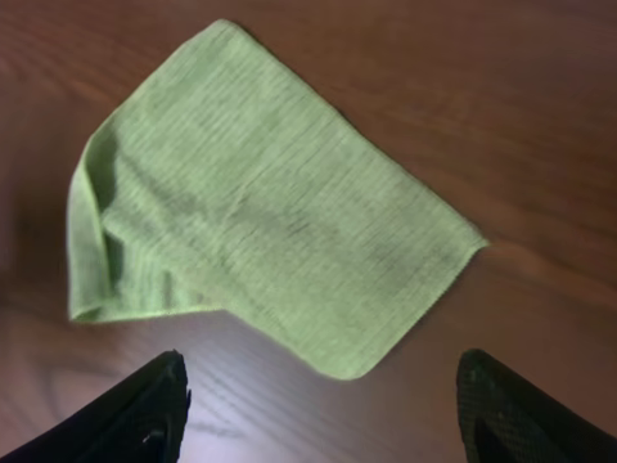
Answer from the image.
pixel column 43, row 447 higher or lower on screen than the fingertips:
lower
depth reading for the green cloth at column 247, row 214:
31 centimetres
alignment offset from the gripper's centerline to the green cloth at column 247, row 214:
5 centimetres left, 5 centimetres down
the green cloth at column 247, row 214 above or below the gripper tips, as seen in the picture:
above
